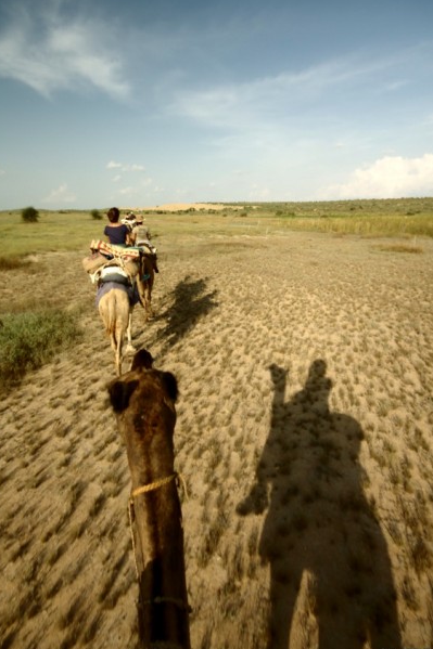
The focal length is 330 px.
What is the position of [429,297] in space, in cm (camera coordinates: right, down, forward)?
(971, -127, 1495)

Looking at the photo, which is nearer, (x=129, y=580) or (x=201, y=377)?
(x=129, y=580)

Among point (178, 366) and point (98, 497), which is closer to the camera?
point (98, 497)

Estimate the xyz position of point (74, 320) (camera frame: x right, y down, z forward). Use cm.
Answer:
(-519, -18, 1197)

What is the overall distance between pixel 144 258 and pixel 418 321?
9.91 meters

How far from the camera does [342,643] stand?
3097mm

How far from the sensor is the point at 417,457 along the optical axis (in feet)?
17.6

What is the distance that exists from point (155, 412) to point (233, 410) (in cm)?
523

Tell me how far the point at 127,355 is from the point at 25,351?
2981 mm

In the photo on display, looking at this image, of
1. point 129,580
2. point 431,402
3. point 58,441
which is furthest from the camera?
point 431,402

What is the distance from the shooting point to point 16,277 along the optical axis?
19613 millimetres

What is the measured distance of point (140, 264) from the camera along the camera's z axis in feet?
32.2

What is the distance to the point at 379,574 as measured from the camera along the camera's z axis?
364cm

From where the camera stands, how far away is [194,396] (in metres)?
7.16

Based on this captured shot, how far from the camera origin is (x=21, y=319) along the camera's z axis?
1161cm

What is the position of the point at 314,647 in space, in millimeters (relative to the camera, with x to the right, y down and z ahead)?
(882, 2912, 3088)

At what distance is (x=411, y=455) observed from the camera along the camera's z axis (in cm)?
542

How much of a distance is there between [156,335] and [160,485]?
909 cm

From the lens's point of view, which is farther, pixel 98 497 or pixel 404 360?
pixel 404 360

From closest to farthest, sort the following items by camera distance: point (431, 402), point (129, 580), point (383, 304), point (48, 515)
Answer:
1. point (129, 580)
2. point (48, 515)
3. point (431, 402)
4. point (383, 304)

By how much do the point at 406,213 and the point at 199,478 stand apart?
8577 centimetres

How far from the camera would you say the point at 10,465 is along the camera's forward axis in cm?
530

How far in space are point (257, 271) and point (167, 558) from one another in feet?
67.2
